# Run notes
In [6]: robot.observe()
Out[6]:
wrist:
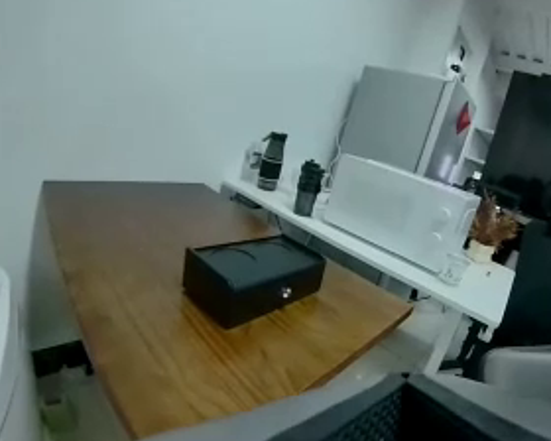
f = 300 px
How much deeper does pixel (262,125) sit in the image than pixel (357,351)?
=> 0.893 metres.
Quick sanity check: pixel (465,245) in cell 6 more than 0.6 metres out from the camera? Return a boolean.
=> True
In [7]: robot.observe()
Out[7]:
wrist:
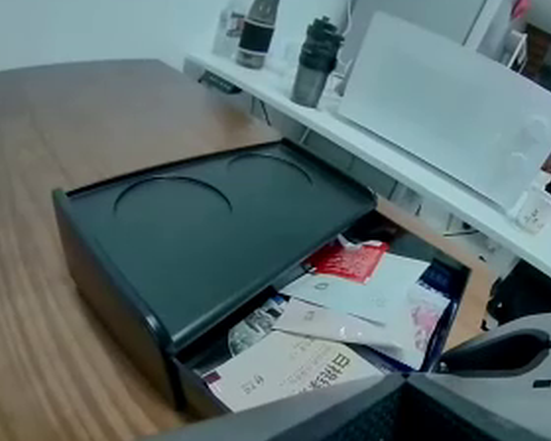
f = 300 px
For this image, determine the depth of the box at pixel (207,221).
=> 0.221 metres.
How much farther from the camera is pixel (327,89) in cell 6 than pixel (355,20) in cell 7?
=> 0.454 metres.
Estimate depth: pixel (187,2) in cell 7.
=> 0.777 metres.
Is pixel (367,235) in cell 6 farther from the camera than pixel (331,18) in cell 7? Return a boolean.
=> False
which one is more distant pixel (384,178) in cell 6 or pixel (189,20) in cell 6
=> Pixel (189,20) in cell 6.
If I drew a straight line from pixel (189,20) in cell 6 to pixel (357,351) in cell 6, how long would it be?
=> 1.143 metres.
